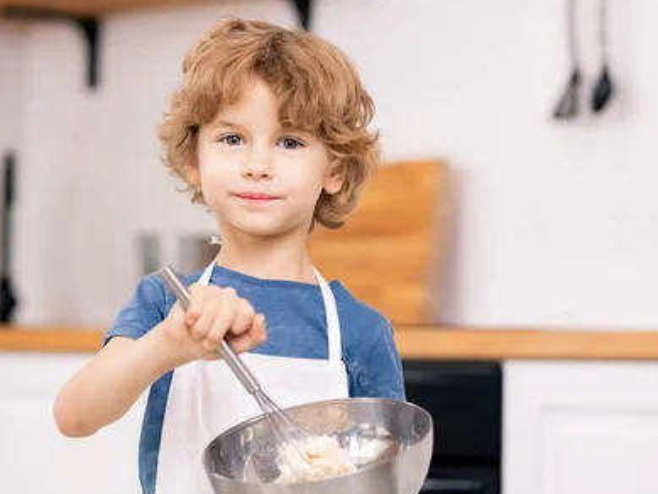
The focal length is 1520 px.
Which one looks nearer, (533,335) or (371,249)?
(533,335)

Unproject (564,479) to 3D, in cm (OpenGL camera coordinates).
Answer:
(32, -32, -206)

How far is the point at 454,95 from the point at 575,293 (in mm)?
414

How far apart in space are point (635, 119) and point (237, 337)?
4.71 ft

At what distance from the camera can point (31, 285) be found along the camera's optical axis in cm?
328

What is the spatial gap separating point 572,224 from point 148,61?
40.5 inches

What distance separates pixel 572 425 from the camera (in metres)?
2.06

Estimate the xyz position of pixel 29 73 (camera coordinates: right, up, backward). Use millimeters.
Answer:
(-650, 377, -3305)

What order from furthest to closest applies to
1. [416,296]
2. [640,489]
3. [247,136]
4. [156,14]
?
[156,14] → [416,296] → [640,489] → [247,136]

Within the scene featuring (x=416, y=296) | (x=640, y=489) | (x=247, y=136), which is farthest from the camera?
(x=416, y=296)

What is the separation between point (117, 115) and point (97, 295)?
0.37 meters

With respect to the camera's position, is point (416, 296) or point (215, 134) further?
point (416, 296)

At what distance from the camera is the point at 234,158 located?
128 cm

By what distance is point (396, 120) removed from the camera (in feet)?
8.84

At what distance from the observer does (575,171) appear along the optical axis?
2479 mm

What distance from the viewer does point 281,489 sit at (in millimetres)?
1079

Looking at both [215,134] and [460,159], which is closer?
[215,134]

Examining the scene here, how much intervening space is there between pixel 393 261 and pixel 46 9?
103 centimetres

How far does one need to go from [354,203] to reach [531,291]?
114 cm

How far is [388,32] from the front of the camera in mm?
2713

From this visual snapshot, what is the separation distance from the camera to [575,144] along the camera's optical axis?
8.13 ft

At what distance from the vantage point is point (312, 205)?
1.32 metres

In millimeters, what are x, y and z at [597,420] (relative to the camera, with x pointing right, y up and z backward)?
(361, -233, -2046)
